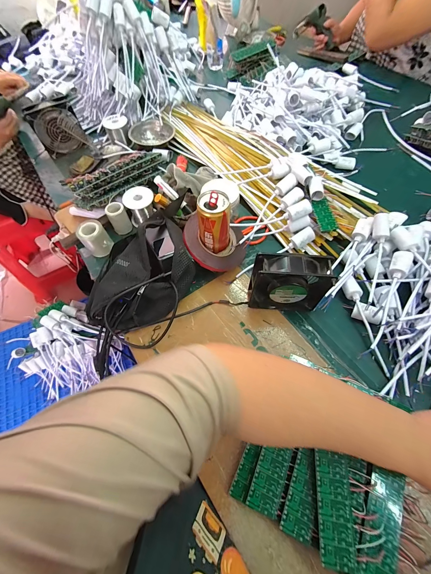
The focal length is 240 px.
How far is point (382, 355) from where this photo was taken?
411mm

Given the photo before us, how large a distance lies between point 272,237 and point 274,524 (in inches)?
19.03

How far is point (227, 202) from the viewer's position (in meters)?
0.402

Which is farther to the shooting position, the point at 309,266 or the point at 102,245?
the point at 102,245

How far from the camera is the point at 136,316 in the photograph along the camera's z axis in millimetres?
441

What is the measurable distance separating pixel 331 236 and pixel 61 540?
0.554 meters

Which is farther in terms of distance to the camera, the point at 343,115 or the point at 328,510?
the point at 343,115

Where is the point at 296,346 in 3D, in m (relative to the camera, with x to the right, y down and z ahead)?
(0.139, 0.104, 0.421)

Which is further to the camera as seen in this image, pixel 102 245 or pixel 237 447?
pixel 102 245

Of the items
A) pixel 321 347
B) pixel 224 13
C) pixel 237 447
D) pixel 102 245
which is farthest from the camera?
pixel 224 13

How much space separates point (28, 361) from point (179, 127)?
0.843 m

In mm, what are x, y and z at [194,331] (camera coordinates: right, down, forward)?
(-40, 82, 450)

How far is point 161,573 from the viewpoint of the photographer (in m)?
0.206

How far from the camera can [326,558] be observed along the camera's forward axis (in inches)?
10.63

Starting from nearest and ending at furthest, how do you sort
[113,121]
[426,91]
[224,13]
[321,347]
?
[321,347], [113,121], [426,91], [224,13]

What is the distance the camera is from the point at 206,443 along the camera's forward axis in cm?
19.9

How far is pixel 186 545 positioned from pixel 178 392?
208 millimetres

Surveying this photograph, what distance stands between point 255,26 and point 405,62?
2.178ft

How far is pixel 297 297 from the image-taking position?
419 millimetres

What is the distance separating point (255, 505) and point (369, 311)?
34.0 centimetres

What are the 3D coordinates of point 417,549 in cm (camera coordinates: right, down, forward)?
(23.9, 31.1, 28.9)

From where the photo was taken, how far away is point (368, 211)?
570 millimetres

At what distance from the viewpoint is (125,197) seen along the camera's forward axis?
539mm
